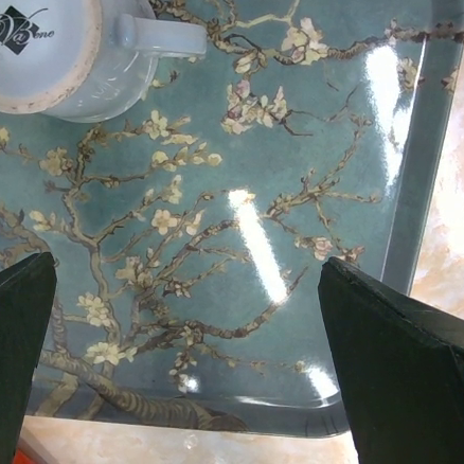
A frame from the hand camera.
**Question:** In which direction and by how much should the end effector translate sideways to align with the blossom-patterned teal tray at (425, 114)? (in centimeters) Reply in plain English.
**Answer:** The lateral move that lines the hand up with the blossom-patterned teal tray at (425, 114) is 13.8cm to the right.

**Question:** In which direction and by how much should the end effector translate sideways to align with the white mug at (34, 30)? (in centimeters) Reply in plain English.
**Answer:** The lateral move that lines the hand up with the white mug at (34, 30) is 5.6cm to the left.

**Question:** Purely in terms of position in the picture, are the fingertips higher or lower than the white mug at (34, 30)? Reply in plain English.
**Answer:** The fingertips are lower in the picture.

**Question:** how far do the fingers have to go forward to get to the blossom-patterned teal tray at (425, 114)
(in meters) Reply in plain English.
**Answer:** Counting only the direction the gripper points, the blossom-patterned teal tray at (425, 114) is ahead of the jaw tips by 0.126m.

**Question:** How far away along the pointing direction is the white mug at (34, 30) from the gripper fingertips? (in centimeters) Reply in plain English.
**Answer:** Looking down the gripper's axis, the fingertips are behind the white mug at (34, 30) by 8.0cm.

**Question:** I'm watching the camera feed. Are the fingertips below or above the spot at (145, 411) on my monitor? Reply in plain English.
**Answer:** The fingertips appear above the spot at (145, 411) in the picture.

